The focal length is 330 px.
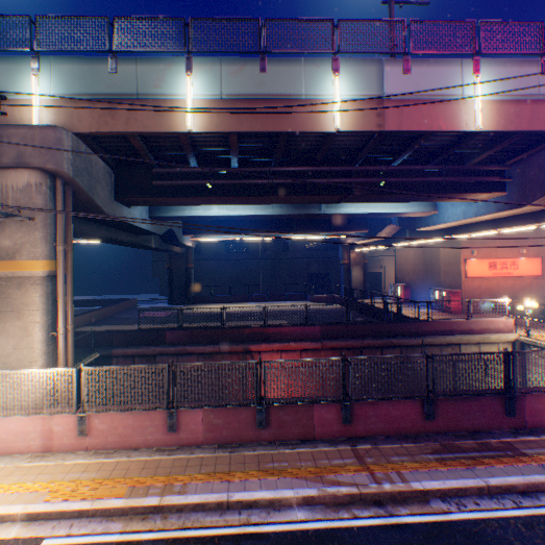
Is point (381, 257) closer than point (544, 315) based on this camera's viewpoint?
No

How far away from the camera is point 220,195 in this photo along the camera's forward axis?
47.5 feet

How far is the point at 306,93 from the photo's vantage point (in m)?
11.2

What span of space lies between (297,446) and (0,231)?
35.0 feet

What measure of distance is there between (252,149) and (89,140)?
603 centimetres

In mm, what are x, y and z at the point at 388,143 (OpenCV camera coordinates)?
(4569, -5171, 13272)

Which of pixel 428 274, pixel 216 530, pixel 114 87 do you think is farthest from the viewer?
pixel 428 274

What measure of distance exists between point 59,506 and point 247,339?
1342 centimetres

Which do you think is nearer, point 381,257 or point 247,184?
point 247,184

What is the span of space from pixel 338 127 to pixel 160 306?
107 feet

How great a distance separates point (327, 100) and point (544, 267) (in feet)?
95.9

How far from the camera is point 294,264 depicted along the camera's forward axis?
2085 inches

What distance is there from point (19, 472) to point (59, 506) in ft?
6.69

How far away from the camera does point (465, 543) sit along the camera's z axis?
6.27m

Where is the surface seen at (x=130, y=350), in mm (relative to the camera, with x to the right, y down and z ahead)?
(-8114, 4409, 18852)

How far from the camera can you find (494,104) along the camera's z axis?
39.2ft

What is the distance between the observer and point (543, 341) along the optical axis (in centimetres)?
1935

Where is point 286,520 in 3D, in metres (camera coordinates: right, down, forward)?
(0.24, 4.82, 6.74)

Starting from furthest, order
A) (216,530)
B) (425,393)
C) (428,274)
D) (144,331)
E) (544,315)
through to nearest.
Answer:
(428,274) > (544,315) > (144,331) > (425,393) > (216,530)

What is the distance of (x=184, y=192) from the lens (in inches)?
564

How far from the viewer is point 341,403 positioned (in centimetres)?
930

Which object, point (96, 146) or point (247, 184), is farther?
point (247, 184)

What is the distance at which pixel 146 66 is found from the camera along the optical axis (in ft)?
35.2
